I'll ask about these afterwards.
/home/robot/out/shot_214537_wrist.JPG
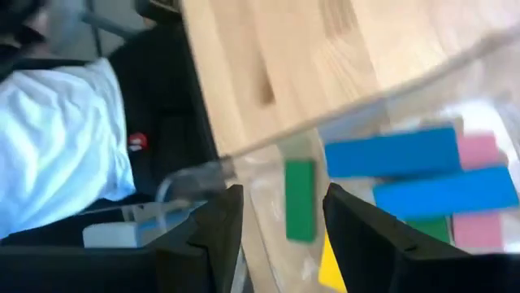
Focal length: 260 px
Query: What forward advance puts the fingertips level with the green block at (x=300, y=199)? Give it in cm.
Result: 11.4 cm
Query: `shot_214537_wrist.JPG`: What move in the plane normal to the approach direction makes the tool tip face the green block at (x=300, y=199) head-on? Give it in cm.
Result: right by 2.5 cm, down by 7.3 cm
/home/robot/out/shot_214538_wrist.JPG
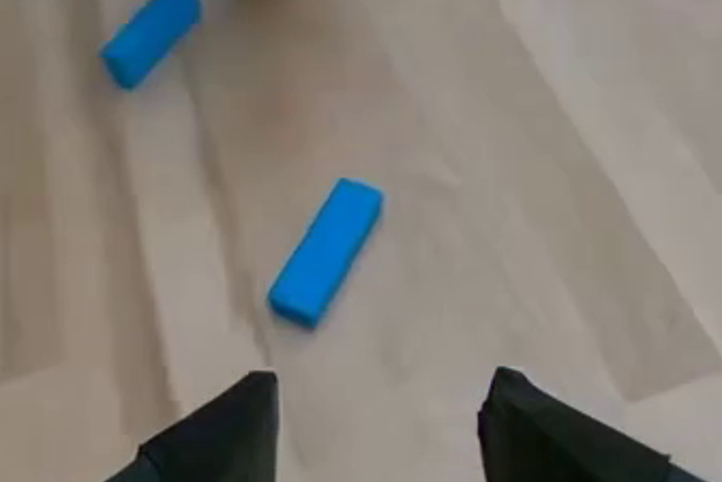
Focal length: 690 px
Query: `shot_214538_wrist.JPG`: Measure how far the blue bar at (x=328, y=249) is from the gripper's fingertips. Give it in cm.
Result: 22.3 cm
